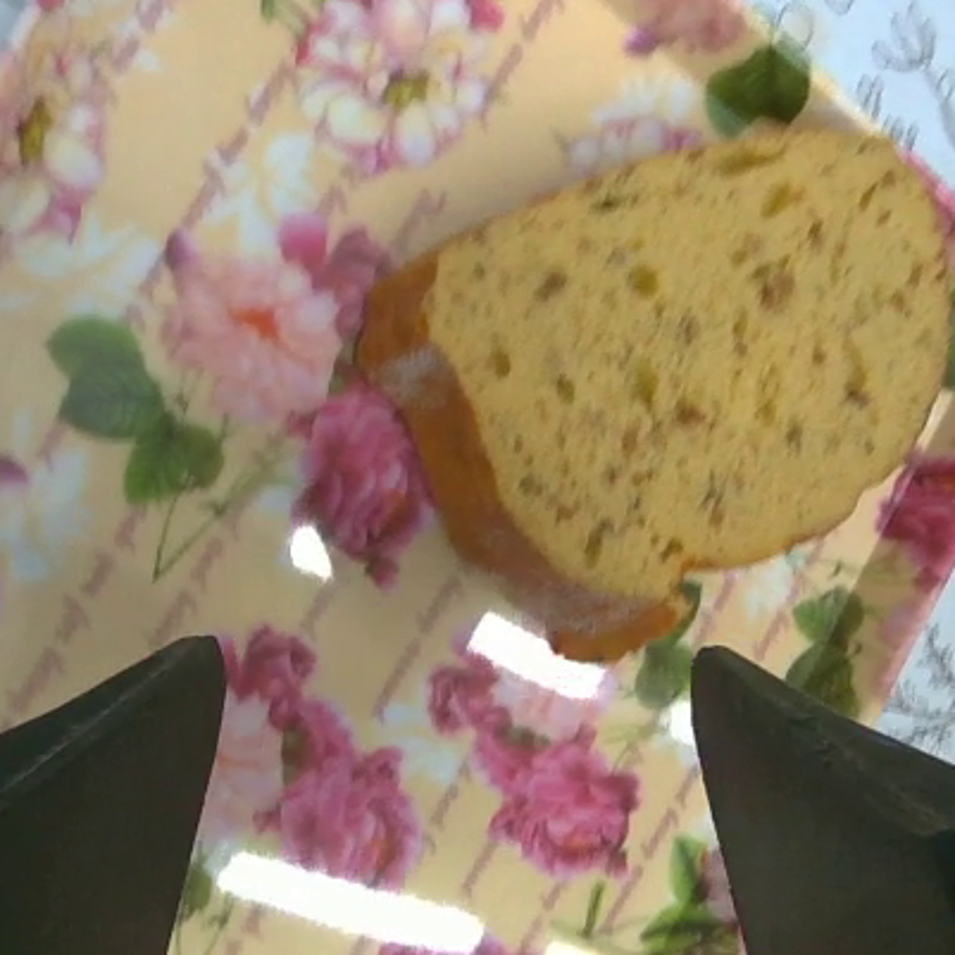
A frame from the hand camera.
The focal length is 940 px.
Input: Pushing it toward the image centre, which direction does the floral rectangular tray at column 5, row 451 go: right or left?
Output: right
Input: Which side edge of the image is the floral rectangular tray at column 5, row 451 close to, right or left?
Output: left
